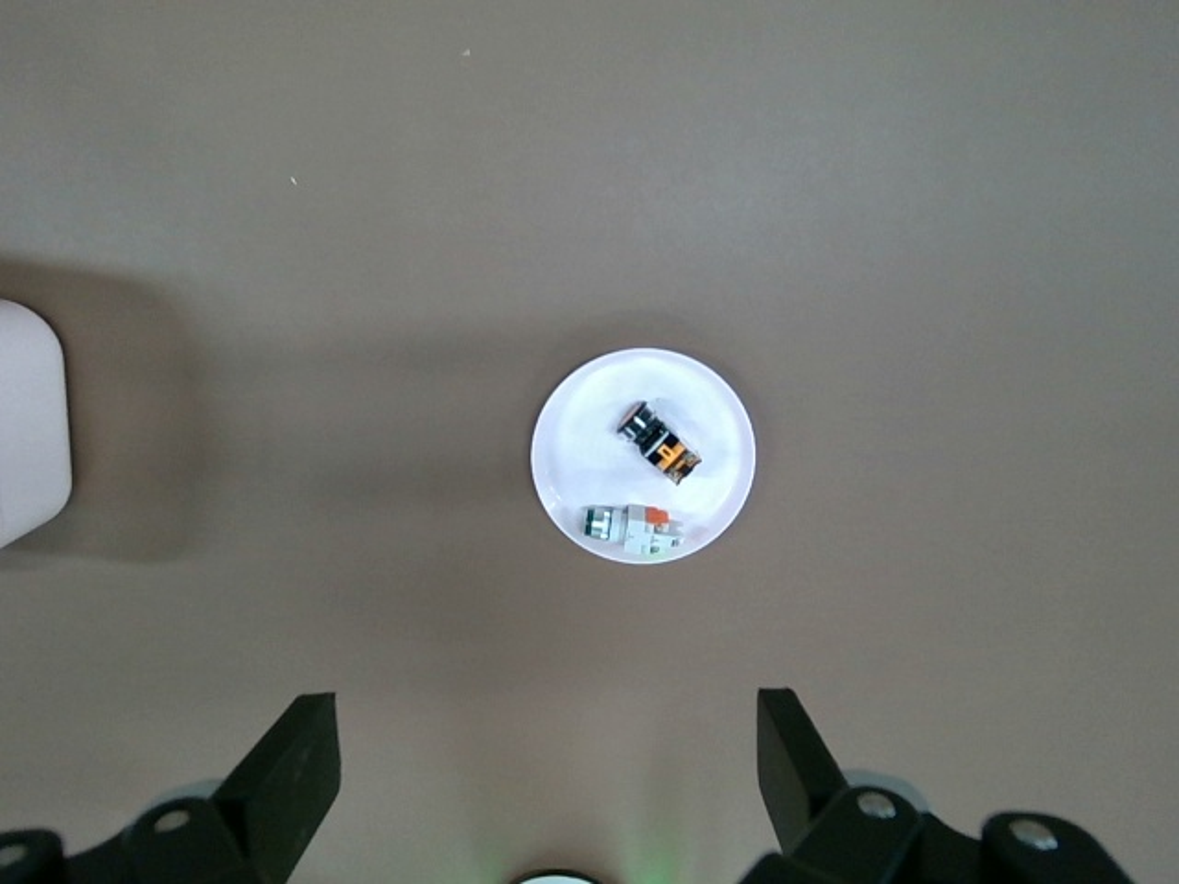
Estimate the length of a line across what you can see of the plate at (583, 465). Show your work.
Real size ≈ 18.5 cm
Opposite edges: (531, 455), (754, 455)
Size in pixels = 754 − 531 = 223 px
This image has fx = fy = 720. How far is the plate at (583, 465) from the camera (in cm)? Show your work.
Depth = focal length × real size / size in pixels = 720 × 18.5 / 223 = 59.7 cm
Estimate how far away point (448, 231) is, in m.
0.564
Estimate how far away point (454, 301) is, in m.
0.578
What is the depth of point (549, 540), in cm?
62.8
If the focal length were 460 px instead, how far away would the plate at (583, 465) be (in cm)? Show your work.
Depth = focal length × real size / size in pixels = 460 × 18.5 / 223 = 38.2 cm
